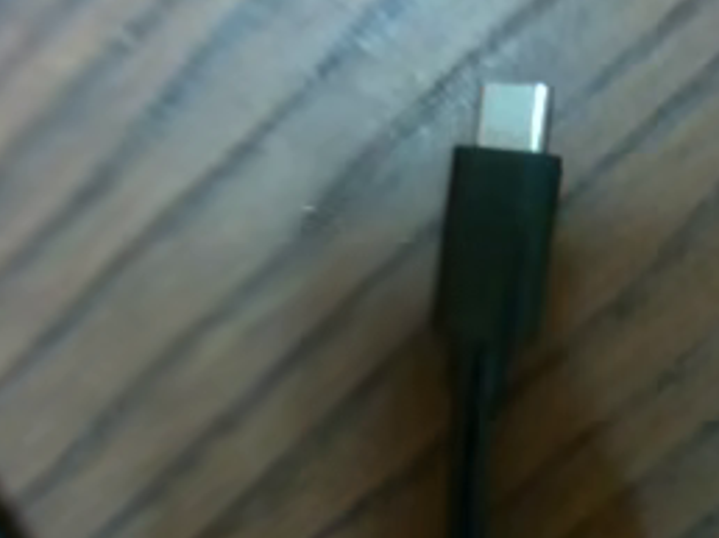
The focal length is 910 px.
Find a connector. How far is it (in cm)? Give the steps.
Position in the image: (508, 168)
Opposite edges: (483, 350), (517, 84)
Size in pixels = √((517 − 483)² + (350 − 84)²) = 268 px
Real size ≈ 3.0 cm
Distance from the camera = focal length × real size ÷ size in pixels = 910 × 3.0 ÷ 268 = 10.2 cm
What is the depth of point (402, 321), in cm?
10.7
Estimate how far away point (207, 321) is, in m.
0.108
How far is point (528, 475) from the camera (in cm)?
10.9
